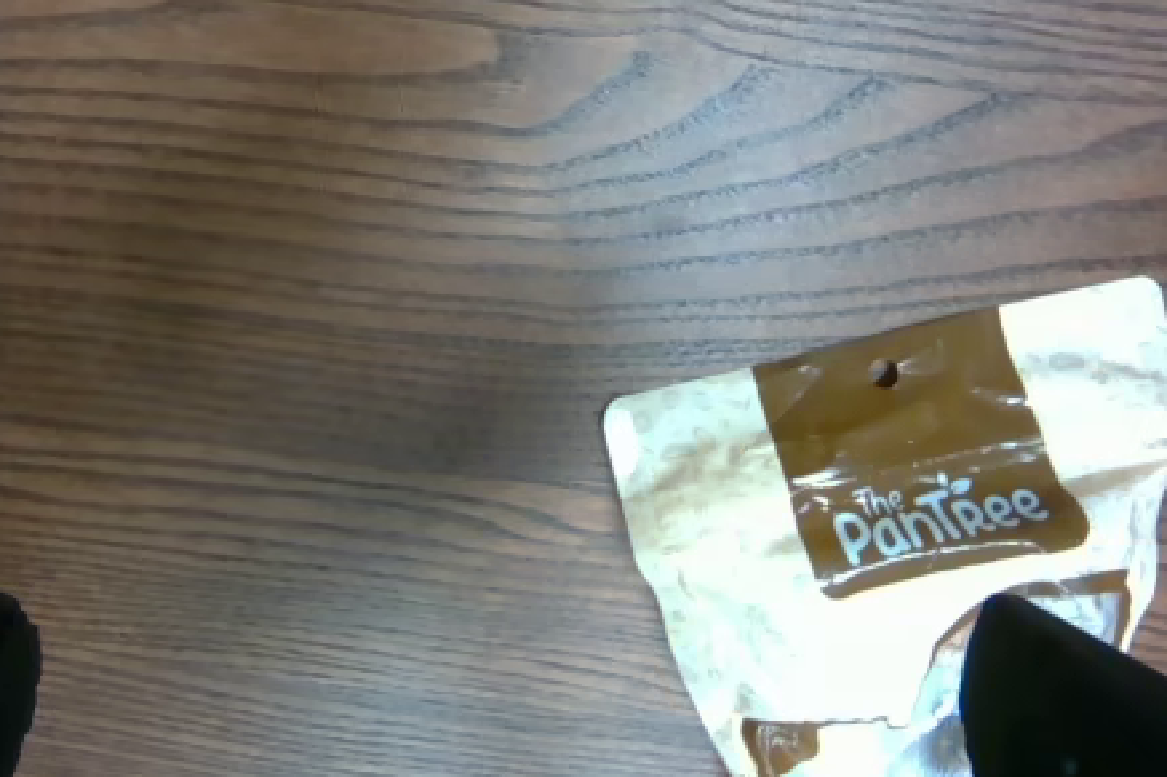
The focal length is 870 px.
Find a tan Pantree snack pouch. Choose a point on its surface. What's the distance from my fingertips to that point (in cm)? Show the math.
Where the fingertips would meet: pixel (479, 645), depth ≈ 9.5 cm
Tan Pantree snack pouch: pixel (925, 468), depth ≈ 24.9 cm
Forward = object depth - fingertip depth = 24.9 - 9.5 = 15.4 cm
Right of the fingertips ≈ 12.7 cm
Down from the fingertips ≈ 0.4 cm
Straight-line distance = sqrt(forward^2 + right^2 + down^2) = sqrt(15.4^2 + 12.7^2 + 0.4^2) = 20.0 cm
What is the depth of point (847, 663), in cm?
25.9
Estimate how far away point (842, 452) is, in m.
0.248
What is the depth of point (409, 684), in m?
0.262
